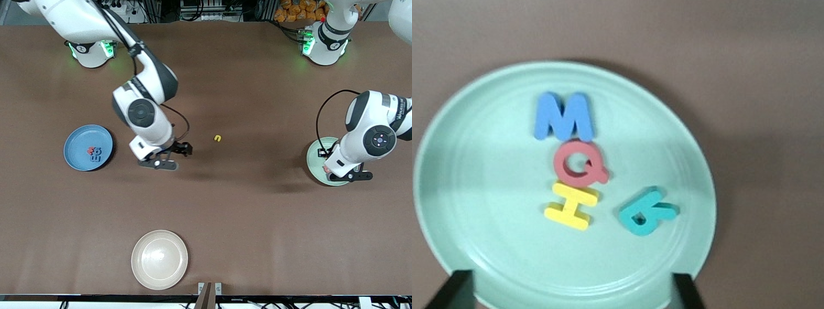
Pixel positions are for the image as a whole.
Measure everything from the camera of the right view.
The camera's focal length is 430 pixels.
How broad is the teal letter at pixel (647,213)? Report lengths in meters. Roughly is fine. Something like 0.03m.
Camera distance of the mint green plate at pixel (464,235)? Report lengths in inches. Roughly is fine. 12in or so.
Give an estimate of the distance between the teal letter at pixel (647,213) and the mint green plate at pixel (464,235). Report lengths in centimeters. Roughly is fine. Somewhere around 13cm.
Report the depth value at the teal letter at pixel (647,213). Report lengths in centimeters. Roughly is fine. 29cm, roughly.
